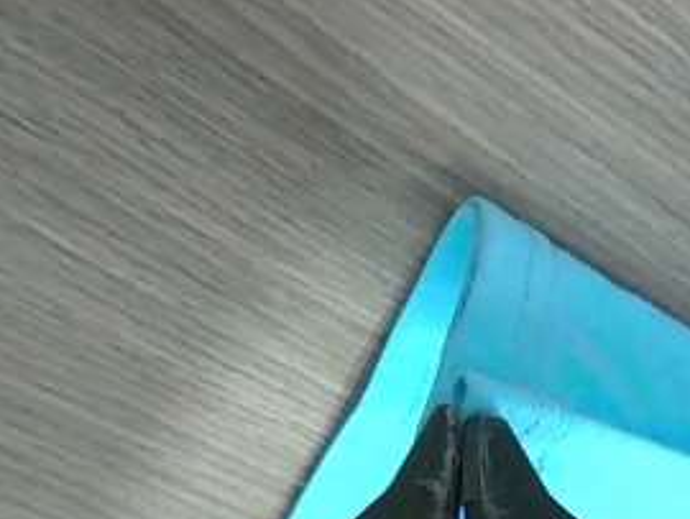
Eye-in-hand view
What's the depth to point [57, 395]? Roughly 21.1 centimeters
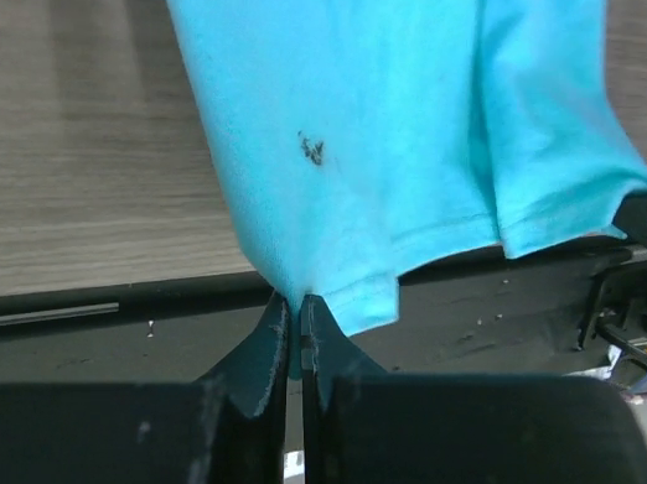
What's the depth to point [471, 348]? Roughly 33.6 centimeters
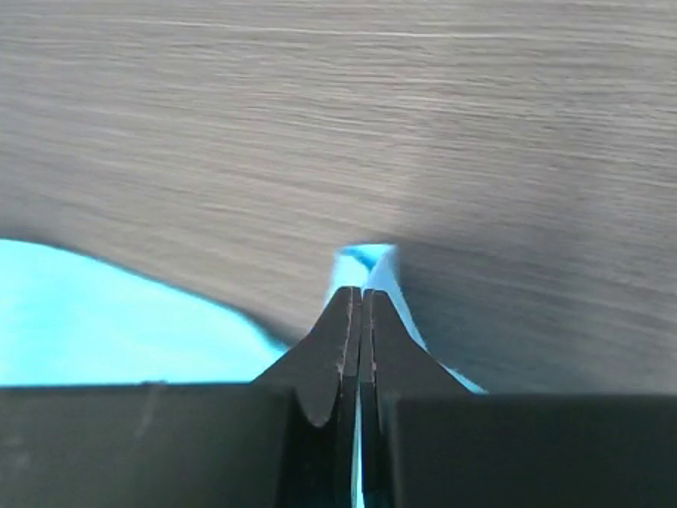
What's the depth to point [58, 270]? Roughly 43.7 centimeters
